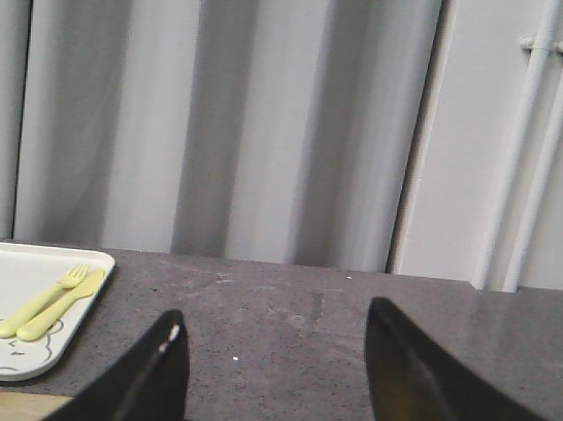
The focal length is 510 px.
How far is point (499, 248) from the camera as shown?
748mm

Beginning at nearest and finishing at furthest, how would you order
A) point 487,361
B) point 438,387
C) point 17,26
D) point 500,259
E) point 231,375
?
point 438,387 → point 231,375 → point 487,361 → point 17,26 → point 500,259

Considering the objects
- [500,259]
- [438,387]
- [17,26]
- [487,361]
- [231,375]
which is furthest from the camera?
[500,259]

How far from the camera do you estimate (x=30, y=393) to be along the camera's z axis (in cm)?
42.3

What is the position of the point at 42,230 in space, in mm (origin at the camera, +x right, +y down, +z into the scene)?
(-347, 28, 737)

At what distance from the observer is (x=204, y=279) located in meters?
0.68

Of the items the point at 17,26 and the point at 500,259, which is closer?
the point at 17,26

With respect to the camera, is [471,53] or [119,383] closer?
[119,383]

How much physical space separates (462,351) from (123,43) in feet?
1.92

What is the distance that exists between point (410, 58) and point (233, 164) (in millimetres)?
285

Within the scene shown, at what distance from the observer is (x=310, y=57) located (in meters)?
0.69

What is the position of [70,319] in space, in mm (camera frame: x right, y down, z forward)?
(-219, 114, 529)

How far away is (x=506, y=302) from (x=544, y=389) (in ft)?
0.68

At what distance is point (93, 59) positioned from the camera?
2.278 feet

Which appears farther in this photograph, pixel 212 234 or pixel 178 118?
pixel 212 234

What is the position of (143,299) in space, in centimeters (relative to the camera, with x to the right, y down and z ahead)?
(-16.3, 10.5, 60.1)

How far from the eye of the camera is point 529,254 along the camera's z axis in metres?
0.76

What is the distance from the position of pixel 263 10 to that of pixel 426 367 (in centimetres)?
66.6

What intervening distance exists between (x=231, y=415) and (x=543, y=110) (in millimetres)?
567

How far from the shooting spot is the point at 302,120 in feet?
2.36

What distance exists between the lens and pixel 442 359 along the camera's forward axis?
0.283 ft

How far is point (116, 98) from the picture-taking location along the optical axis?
28.39 inches

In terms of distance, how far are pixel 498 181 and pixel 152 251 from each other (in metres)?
0.52
